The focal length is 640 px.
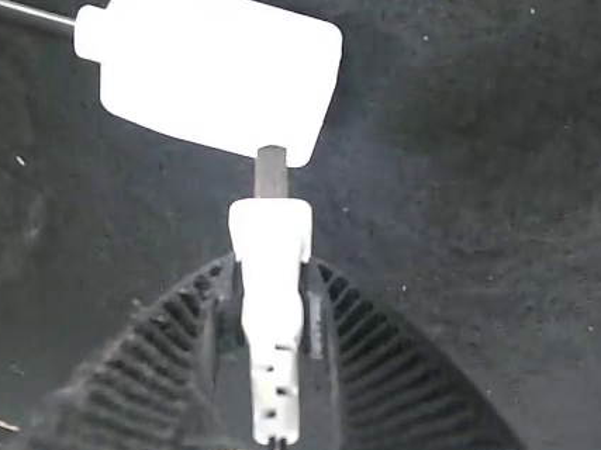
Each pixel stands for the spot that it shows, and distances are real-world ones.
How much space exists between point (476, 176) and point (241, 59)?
7.1cm

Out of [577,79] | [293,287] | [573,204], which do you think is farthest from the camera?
[573,204]

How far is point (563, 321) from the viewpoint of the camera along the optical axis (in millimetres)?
195

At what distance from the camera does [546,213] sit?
0.561ft

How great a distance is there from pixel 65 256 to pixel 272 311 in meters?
0.096

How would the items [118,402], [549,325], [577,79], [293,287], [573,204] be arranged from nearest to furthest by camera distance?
[118,402], [293,287], [577,79], [573,204], [549,325]

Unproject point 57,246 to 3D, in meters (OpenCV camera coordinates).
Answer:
(-0.072, 0.006, 0.190)

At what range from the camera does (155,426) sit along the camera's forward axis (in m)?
0.088

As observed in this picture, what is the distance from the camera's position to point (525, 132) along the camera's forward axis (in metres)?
0.156

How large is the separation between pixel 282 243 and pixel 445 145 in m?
0.061

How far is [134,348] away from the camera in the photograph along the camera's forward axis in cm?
10.2

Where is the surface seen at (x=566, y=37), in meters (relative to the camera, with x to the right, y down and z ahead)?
(0.060, -0.042, 0.141)

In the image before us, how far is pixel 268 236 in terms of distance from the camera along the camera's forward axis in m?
0.121

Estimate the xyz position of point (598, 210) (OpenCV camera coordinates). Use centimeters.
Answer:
(7.9, -0.4, 16.9)

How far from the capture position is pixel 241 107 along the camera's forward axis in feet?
0.447

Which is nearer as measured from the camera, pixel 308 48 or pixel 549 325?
pixel 308 48

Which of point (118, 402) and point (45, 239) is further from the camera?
point (45, 239)

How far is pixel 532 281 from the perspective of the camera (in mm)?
186

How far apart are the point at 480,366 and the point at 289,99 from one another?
0.400 ft

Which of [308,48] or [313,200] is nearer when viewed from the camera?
[308,48]

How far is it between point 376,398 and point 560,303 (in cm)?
11.8

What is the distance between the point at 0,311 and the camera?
20.9 cm

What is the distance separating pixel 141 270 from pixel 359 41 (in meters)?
0.097
